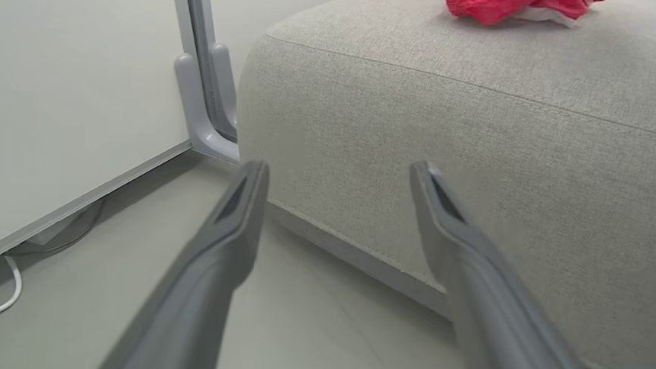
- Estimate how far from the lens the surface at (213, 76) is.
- 713 mm.
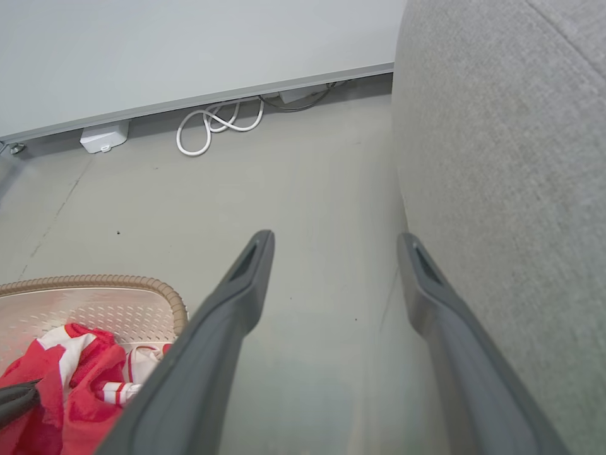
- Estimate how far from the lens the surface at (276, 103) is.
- 720 mm.
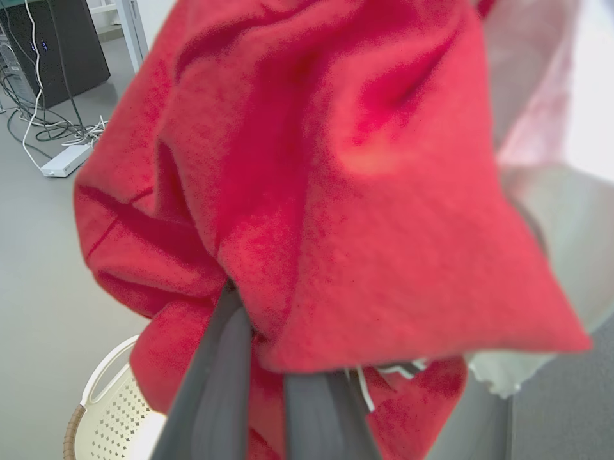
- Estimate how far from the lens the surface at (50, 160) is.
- 1020 mm.
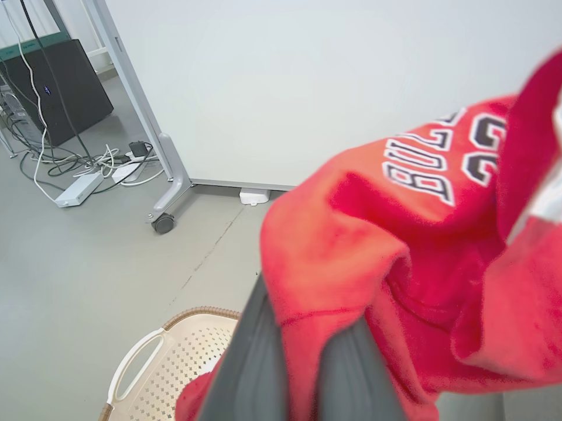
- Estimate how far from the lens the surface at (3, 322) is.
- 752 mm.
